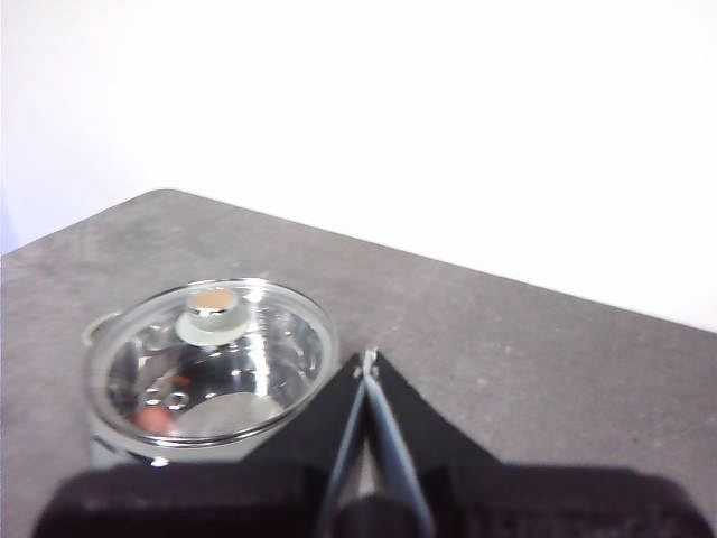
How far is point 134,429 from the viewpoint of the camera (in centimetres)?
41.6

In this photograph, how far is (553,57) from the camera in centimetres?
69.8

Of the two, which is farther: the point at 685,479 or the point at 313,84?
the point at 313,84

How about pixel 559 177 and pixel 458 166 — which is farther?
pixel 458 166

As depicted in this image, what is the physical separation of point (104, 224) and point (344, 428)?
1.02m

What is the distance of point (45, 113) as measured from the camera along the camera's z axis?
1.16 m

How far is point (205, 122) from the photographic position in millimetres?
1001

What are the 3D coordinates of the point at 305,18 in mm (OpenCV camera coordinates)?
(-100, -402, 819)

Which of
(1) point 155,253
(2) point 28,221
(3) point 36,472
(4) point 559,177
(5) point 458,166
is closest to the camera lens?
(3) point 36,472

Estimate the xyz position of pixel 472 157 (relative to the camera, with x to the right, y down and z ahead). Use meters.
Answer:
(0.169, -0.177, 0.815)

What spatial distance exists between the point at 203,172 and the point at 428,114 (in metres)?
0.51

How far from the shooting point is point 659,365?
703 millimetres

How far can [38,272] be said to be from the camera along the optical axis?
0.82 metres

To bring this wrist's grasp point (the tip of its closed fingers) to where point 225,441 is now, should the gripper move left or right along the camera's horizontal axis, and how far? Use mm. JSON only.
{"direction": "left", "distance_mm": 113}

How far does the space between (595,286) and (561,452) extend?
13.59 inches

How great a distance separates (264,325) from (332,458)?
506mm

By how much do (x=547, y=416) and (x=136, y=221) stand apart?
817 mm

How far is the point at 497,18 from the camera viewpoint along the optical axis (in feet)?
2.31

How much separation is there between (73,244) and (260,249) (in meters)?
0.33

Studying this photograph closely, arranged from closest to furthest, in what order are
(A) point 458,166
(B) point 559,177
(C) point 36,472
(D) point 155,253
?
(C) point 36,472
(B) point 559,177
(A) point 458,166
(D) point 155,253

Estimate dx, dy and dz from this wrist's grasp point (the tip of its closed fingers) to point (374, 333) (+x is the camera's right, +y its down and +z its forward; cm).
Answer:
(1.1, 7.1, 60.7)

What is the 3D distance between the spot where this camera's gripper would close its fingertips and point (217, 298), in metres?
0.37

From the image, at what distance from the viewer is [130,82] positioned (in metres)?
1.02

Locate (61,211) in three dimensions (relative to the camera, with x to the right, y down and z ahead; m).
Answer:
(-0.790, -0.145, 1.311)

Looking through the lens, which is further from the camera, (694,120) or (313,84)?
(313,84)

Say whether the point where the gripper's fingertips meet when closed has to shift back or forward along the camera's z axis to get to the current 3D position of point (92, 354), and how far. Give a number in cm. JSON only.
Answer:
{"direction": "forward", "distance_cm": 35.5}

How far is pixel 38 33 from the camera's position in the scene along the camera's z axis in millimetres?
1048
